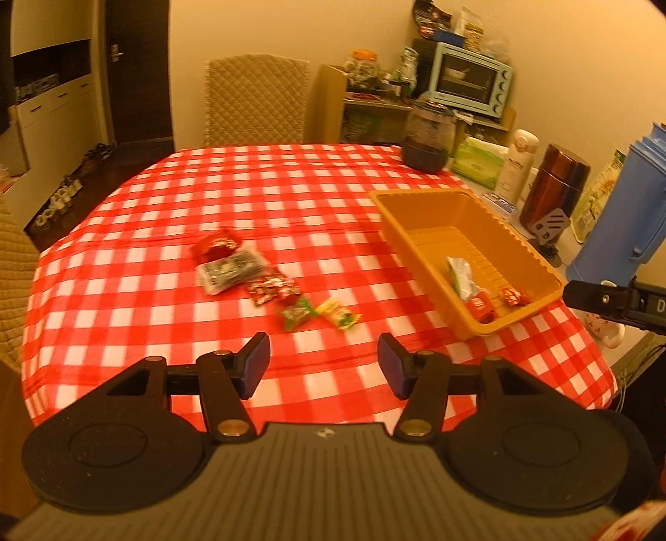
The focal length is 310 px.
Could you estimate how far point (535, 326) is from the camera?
0.359m

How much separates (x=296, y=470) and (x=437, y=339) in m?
0.324

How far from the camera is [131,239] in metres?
0.410

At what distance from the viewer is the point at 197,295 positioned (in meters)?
0.352

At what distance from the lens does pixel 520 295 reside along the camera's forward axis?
0.381 meters

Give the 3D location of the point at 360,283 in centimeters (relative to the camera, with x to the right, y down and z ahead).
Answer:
(4.6, 2.6, 39.6)

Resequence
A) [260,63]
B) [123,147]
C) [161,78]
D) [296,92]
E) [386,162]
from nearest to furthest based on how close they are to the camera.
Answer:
[386,162], [260,63], [296,92], [161,78], [123,147]

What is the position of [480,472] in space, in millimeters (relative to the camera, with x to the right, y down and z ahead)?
(29, 39, 43)

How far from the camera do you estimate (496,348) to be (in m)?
0.330

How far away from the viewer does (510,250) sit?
42.4 cm

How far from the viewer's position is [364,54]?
1141 millimetres

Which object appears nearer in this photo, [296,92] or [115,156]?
[296,92]

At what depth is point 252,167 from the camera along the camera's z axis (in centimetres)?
62.2

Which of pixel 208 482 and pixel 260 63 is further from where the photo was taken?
pixel 260 63

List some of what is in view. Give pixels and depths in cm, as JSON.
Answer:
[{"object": "orange plastic tray", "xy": [421, 204], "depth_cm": 48.2}, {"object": "red packet", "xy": [481, 308], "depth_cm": 32.8}, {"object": "padded chair", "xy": [254, 104], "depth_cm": 113.3}, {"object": "small red candy", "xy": [512, 296], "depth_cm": 38.1}, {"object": "silver-green packet", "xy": [461, 277], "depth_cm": 38.8}, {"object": "dark packet", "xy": [231, 273], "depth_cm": 36.0}]

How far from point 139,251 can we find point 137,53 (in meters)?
2.942

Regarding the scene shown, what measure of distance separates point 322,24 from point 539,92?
1.039 metres

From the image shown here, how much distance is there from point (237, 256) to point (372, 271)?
0.178 meters
